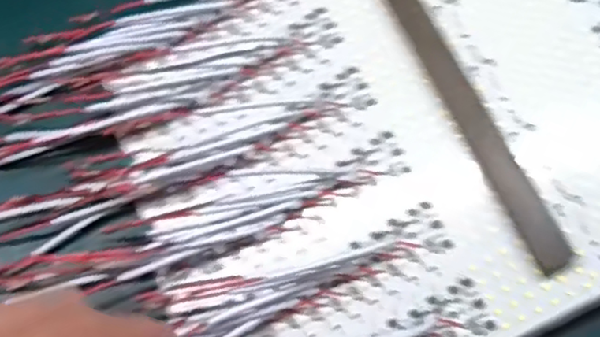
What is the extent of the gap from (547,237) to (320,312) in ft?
0.445

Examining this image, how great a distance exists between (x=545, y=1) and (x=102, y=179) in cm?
29.8

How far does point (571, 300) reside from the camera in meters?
0.329

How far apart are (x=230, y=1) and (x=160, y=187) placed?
0.136 metres

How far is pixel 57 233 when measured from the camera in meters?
0.407

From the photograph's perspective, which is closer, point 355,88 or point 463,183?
point 463,183

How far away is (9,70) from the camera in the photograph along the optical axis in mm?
439

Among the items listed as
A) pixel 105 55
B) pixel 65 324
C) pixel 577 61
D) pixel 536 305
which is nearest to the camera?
pixel 65 324

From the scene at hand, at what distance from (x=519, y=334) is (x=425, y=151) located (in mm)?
117

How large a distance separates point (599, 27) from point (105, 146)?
0.324 metres

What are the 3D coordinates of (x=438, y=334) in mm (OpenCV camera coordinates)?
(77, 91, 339)

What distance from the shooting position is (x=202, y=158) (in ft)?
1.322

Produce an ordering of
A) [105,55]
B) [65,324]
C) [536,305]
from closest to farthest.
1. [65,324]
2. [536,305]
3. [105,55]

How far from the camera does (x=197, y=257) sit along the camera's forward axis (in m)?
0.388

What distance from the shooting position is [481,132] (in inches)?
14.14

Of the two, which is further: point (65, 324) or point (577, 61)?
point (577, 61)

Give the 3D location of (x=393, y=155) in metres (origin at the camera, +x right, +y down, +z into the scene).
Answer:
(0.058, -0.008, 0.377)

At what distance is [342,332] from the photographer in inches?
14.34

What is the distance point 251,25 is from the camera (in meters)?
0.430

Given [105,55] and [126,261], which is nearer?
[126,261]

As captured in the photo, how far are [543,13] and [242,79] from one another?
0.198 metres

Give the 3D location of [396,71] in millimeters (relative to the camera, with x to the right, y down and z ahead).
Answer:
(61, -61, 392)

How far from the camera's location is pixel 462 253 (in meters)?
0.347
